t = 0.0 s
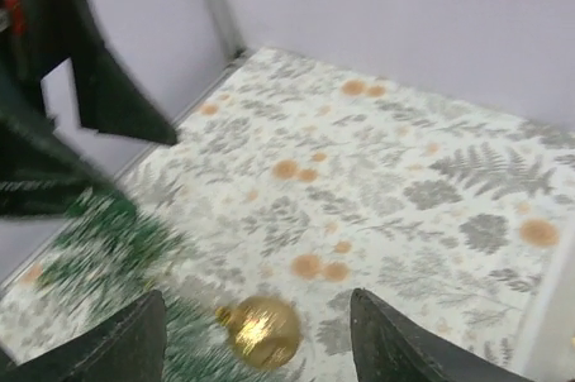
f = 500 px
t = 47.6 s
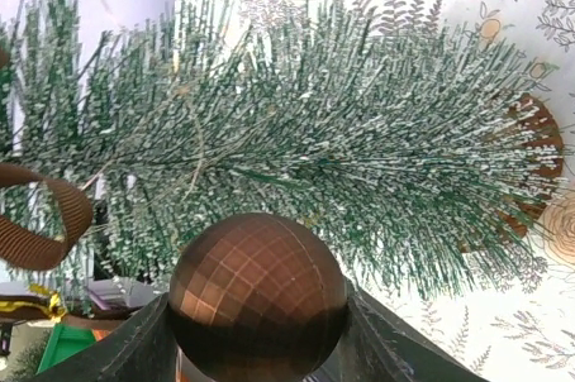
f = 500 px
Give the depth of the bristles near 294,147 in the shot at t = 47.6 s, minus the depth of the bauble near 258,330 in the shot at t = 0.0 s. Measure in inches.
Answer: -1.7 inches
